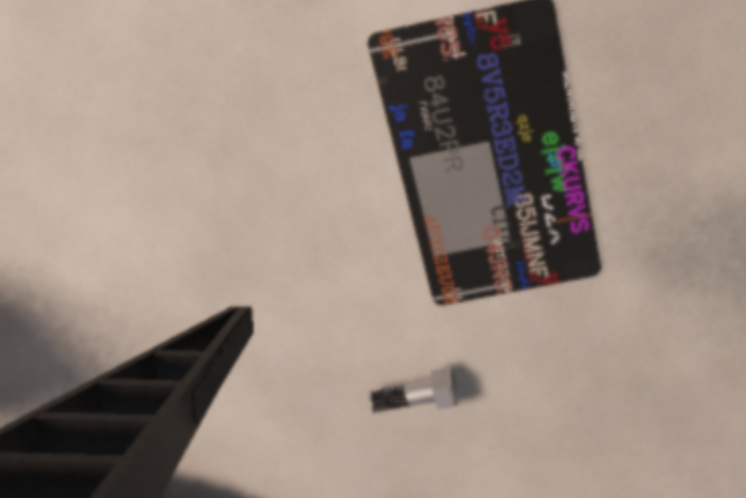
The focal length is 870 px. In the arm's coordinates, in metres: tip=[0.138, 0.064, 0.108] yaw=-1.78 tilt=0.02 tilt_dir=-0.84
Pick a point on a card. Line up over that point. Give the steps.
Card: pixel (488, 149)
Where the gripper would land: (529, 165)
Error right in the image: about -0.012 m
Error up in the image: about 0.005 m
Image right, in the arm's axes = (cos(yaw), sin(yaw)) = (cos(-1.78), sin(-1.78)) = (-0.208, -0.978)
Image up, in the arm's axes = (-sin(yaw), cos(yaw)) = (0.978, -0.208)
Move = error right * image right + error up * image up = -0.012 * (-0.208, -0.978) + 0.005 * (0.978, -0.208) = (0.007, 0.011) m
Target = tip + move = (0.138, 0.064) + (0.007, 0.011) = (0.145, 0.075) m
Distance to move = sqrt(0.007^2 + 0.011^2) = 0.013 m
Lined up before the move (within 0.02 m)? 0.013 < 0.02, so yes
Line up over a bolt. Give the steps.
Bolt: pixel (417, 393)
Where the gripper would land: (529, 165)
Error right in the image: about -0.034 m
Error up in the image: about -0.073 m
Image right, in the arm's axes = (cos(yaw), sin(yaw)) = (cos(-1.78), sin(-1.78)) = (-0.208, -0.978)
Image up, in the arm's axes = (-sin(yaw), cos(yaw)) = (0.978, -0.208)
Move = error right * image right + error up * image up = -0.034 * (-0.208, -0.978) + (-0.073) * (0.978, -0.208) = (-0.064, 0.048) m
Target = tip + move = (0.138, 0.064) + (-0.064, 0.048) = (0.074, 0.112) m
Distance to move = sqrt((-0.064)^2 + 0.048^2) = 0.080 m
Lined up before the move (within 0.02 m)? 0.080 >= 0.02, so no
